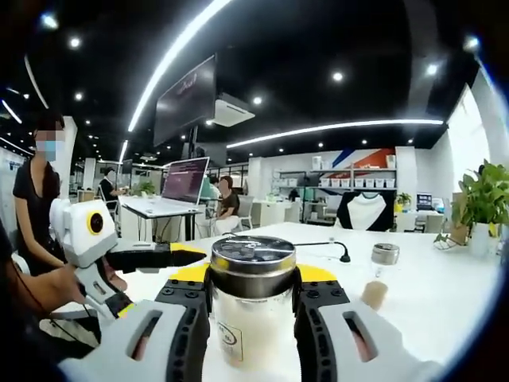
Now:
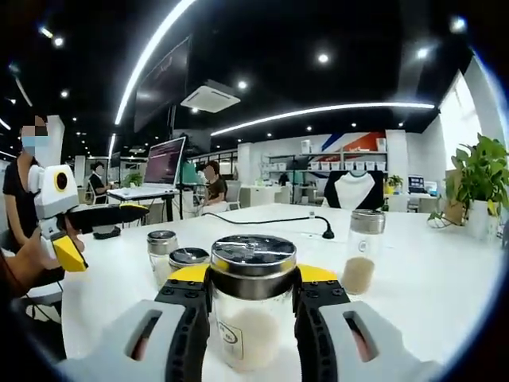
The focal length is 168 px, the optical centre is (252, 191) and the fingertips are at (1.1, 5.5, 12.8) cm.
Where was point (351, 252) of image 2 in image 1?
[366, 277]
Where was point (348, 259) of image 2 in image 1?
[367, 283]
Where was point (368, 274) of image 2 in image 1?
[381, 295]
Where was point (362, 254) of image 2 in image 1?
[377, 279]
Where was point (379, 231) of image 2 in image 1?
[394, 260]
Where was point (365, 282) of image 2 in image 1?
[378, 303]
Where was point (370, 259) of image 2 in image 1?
[384, 282]
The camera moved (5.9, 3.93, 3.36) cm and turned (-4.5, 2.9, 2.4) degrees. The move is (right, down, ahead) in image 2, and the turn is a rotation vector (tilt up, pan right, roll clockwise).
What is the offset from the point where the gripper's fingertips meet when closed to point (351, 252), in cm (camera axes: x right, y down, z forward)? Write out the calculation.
Same point in image 1: (366, 277)
Lens distortion: too large to triangulate
Depth ≈ 20.2 cm
Right of the camera ≈ 14.2 cm
Down from the camera ≈ 8.9 cm
Offset = (right, down, depth) − fingertips = (14.2, 8.9, 20.2) − (1.1, 5.5, 12.8) = (13.1, 3.4, 7.4) cm
Between the fingers? no
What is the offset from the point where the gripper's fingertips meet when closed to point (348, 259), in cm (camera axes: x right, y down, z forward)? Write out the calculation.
Same point in image 1: (367, 283)
Lens distortion: too large to triangulate
Depth ≈ 20.6 cm
Right of the camera ≈ 14.3 cm
Down from the camera ≈ 10.1 cm
Offset = (right, down, depth) − fingertips = (14.3, 10.1, 20.6) − (1.1, 5.5, 12.8) = (13.2, 4.6, 7.8) cm
Between the fingers? no
